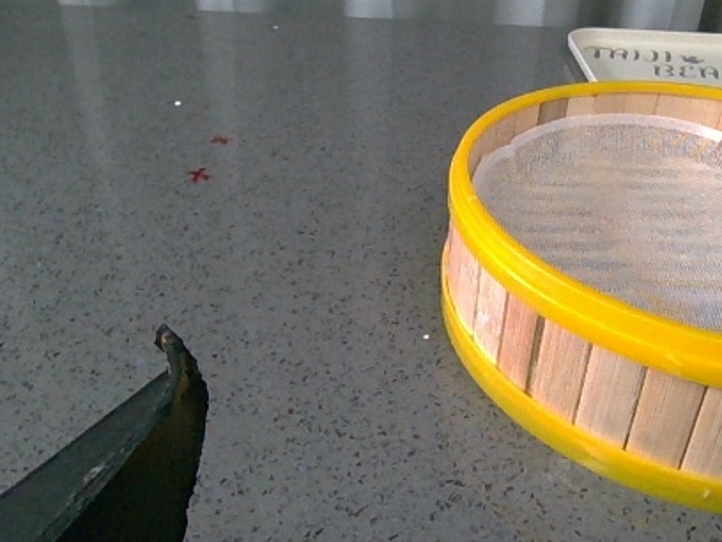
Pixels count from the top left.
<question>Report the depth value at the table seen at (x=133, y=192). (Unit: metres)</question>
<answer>Looks like 0.40 m.</answer>
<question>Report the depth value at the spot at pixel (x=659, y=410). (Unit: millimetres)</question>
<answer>About 212 mm from the camera.</answer>
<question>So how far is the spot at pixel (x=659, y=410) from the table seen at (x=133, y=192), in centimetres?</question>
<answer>30 cm</answer>
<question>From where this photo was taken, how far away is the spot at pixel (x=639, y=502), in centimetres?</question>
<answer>23 cm or so.</answer>
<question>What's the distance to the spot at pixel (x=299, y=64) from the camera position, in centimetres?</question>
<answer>The camera is 58 cm from the spot at pixel (x=299, y=64).</answer>
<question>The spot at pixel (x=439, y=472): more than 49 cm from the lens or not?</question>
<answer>no</answer>
